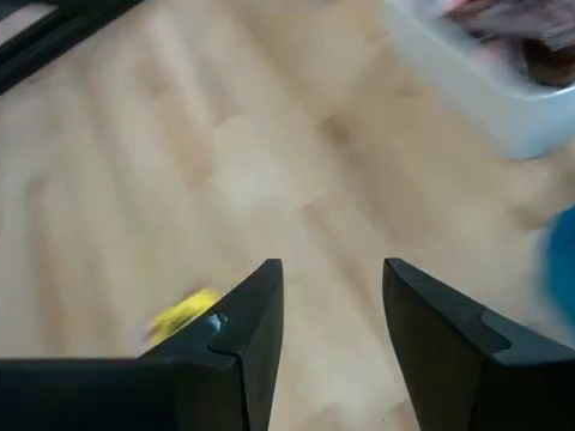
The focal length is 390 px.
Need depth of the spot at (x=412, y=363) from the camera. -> Somewhere near 0.087 m.
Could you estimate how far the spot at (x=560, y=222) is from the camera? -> Maybe 0.189 m.
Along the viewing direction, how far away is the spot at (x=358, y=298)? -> That's 0.269 m.
